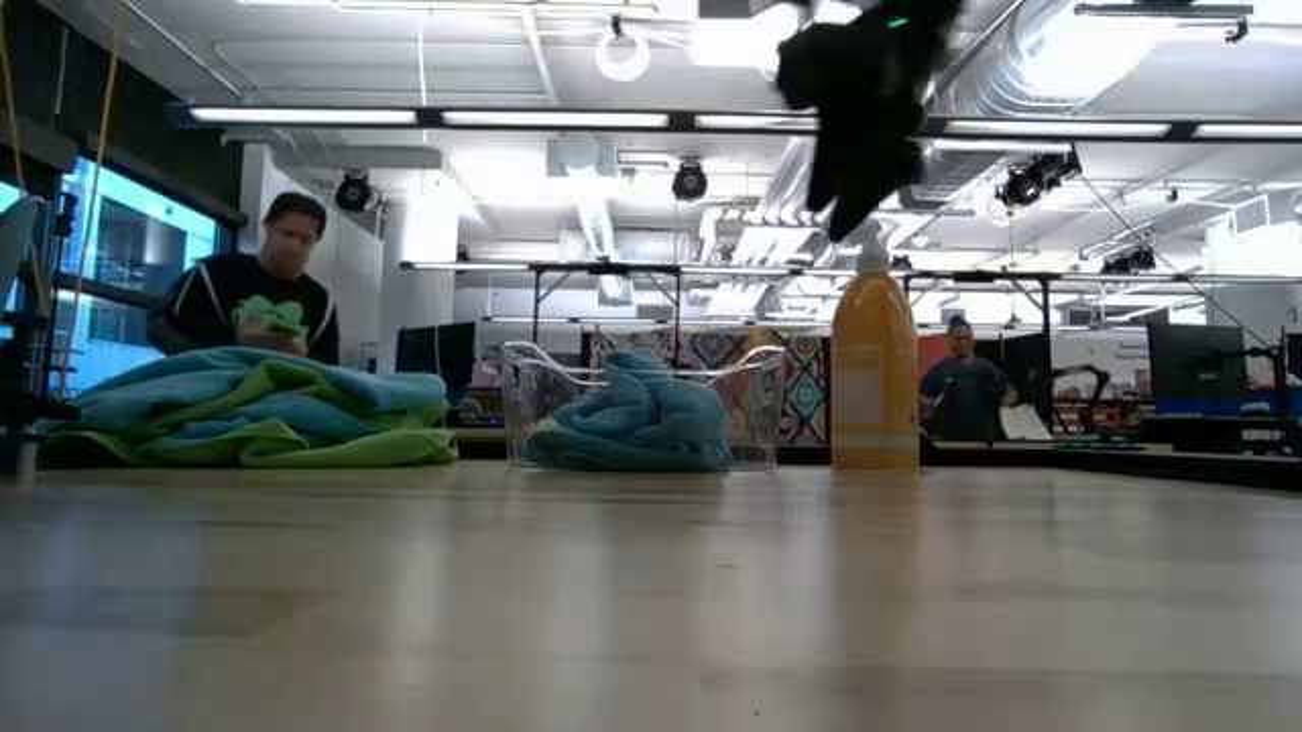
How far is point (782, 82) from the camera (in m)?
0.485
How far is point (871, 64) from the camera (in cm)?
37.4
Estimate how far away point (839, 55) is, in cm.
38.1
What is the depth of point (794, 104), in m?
0.514
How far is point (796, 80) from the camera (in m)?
0.480
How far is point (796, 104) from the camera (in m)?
0.514
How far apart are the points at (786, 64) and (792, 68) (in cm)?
0.6
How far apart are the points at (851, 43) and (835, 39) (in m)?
0.010
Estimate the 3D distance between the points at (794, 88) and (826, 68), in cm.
3.5
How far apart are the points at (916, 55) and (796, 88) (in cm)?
8.7
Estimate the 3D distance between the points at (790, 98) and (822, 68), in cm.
4.8
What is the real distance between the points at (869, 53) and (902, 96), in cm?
8.3
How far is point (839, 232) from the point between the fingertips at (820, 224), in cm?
2.7
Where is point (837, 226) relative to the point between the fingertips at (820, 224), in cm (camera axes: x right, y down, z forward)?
1.7, -0.3, 2.1
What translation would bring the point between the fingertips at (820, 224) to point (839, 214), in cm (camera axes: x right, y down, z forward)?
1.9, -1.2, 2.2
